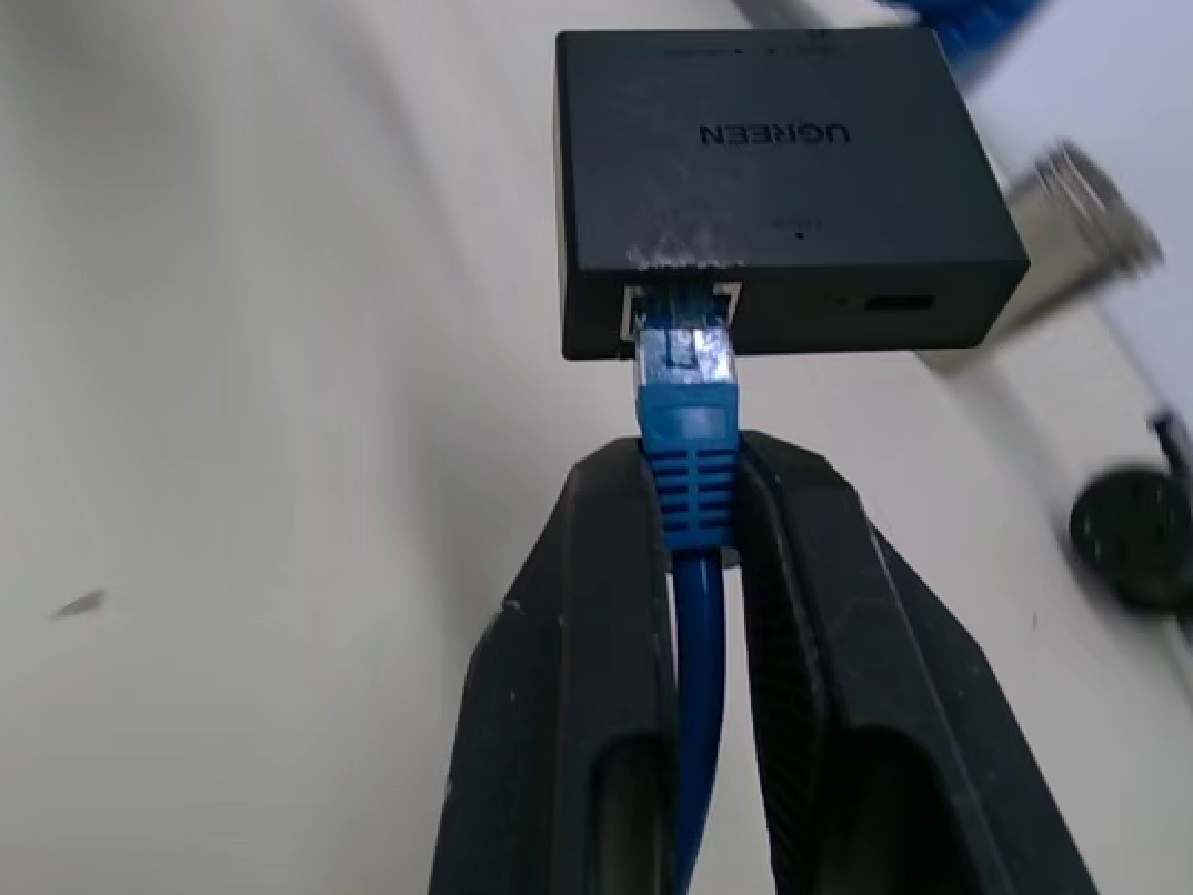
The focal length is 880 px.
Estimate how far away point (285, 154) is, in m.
0.204
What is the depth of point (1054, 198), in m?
0.329
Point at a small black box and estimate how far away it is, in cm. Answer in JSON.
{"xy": [805, 172], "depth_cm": 10.6}
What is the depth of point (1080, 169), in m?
0.341
